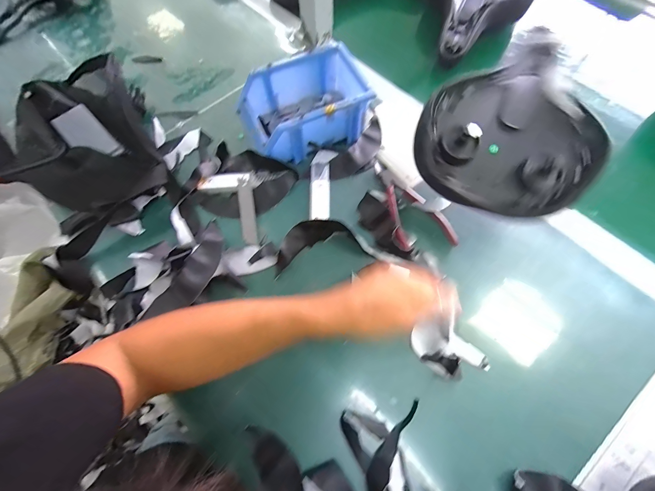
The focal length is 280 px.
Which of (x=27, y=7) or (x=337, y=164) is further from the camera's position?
(x=27, y=7)

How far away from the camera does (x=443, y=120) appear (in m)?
0.32

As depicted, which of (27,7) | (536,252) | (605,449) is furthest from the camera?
(27,7)

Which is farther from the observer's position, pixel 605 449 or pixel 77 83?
pixel 77 83

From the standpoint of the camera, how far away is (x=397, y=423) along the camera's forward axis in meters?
0.30

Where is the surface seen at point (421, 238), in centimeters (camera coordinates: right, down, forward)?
(12.4, -1.0, 37.6)

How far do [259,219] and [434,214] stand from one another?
0.24m

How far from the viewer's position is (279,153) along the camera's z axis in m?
0.40

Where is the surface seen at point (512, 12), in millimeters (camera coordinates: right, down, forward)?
(329, -416, 506)

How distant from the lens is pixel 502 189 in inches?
12.44

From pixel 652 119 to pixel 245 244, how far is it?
30.16 inches

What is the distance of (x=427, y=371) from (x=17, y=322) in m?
0.91

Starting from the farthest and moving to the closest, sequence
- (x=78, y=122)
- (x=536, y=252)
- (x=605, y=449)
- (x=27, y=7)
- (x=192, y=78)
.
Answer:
(x=27, y=7)
(x=192, y=78)
(x=78, y=122)
(x=536, y=252)
(x=605, y=449)

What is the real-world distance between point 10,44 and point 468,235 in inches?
37.37

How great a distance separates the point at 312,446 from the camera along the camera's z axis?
29.6 centimetres

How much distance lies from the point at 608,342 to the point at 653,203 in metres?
0.45

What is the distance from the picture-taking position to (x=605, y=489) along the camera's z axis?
28.1cm

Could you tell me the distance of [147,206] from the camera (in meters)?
0.40

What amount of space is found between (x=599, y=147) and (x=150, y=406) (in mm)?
872

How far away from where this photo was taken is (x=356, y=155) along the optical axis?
420 mm

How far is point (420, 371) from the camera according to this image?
320mm

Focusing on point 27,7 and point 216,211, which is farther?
point 27,7

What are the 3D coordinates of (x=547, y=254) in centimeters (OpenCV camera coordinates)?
(28.7, 1.2, 37.1)
